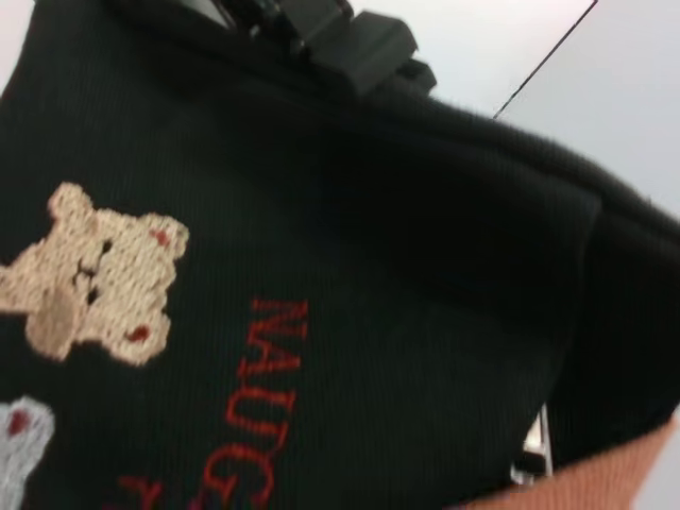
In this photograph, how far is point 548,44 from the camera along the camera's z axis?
0.84 meters

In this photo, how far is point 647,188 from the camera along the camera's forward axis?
0.63 metres

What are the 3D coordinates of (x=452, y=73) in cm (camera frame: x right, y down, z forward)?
(12.7, -22.2, 78.5)

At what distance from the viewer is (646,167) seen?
648mm

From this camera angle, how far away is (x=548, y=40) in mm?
840

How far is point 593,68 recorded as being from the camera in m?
0.79

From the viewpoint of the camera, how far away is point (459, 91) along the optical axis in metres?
0.80

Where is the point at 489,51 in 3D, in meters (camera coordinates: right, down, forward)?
(0.176, -0.254, 0.801)

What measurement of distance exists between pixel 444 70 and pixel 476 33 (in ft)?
0.20

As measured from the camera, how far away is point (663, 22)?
0.77 m

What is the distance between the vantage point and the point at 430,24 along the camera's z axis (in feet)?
2.47

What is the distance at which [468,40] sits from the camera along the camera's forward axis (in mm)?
781

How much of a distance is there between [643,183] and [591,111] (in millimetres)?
141

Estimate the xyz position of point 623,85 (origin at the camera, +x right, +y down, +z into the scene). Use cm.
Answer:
(31.4, -19.5, 73.9)
